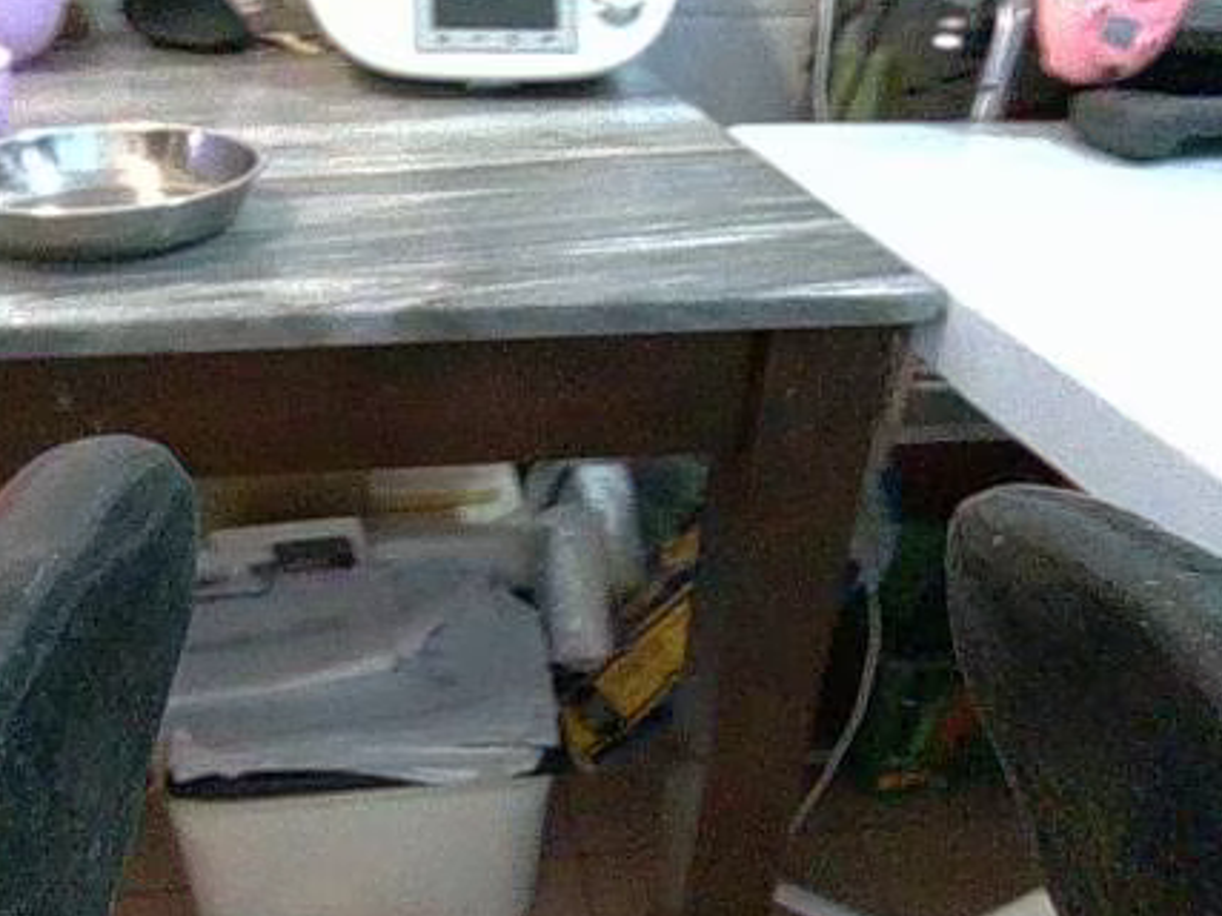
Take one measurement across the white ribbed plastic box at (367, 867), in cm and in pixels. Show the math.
Physical size ≈ 29.8 cm
Edges: (190, 877), (539, 858)
Size in the image = √((539 - 190)² + (877 - 858)²) = 350 px
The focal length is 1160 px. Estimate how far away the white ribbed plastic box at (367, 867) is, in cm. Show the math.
Distance from the camera = focal length × physical size / size in the image = 1160 × 29.8 / 350 = 98.8 cm
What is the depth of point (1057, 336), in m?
0.48
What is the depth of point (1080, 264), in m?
0.56
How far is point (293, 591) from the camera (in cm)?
103.6
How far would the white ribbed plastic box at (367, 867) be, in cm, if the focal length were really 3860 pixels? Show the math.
Distance from the camera = focal length × physical size / size in the image = 3860 × 29.8 / 350 = 328.7 cm
